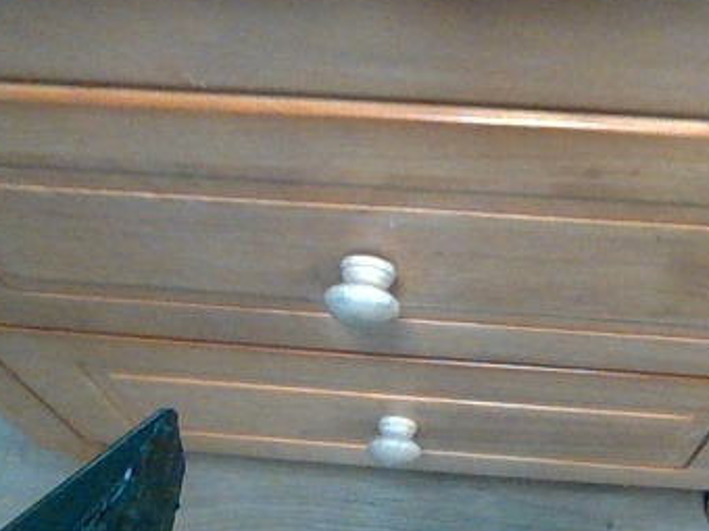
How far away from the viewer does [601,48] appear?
0.182 meters

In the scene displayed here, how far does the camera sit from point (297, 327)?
1.062 feet

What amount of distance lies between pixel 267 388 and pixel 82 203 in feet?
0.473

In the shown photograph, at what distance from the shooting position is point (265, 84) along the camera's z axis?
0.694 feet

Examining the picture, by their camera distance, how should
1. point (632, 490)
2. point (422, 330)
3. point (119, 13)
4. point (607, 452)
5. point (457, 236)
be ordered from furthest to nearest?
point (632, 490) → point (607, 452) → point (422, 330) → point (457, 236) → point (119, 13)

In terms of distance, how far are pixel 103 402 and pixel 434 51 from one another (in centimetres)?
30.1

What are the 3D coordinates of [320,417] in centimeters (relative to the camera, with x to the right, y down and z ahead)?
(-1.6, 7.3, 40.7)

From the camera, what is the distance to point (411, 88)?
0.204 m

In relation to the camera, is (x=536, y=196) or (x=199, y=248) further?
(x=199, y=248)

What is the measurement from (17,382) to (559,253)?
285mm

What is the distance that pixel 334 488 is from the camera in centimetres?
57.1

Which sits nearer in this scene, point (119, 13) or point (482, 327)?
point (119, 13)

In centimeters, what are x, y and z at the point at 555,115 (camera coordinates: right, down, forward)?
(5.1, -3.8, 20.4)

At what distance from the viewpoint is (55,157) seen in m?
0.251

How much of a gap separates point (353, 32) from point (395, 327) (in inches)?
5.71

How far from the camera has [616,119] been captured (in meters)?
0.202

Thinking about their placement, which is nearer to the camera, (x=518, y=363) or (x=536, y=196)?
(x=536, y=196)

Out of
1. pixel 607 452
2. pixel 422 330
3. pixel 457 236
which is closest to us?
pixel 457 236

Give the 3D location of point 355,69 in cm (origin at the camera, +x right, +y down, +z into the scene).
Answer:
(0.1, -4.7, 20.1)

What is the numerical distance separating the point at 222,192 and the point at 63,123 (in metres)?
0.047

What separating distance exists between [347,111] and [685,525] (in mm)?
439

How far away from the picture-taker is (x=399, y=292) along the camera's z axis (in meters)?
0.288

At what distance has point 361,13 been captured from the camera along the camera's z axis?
0.606ft
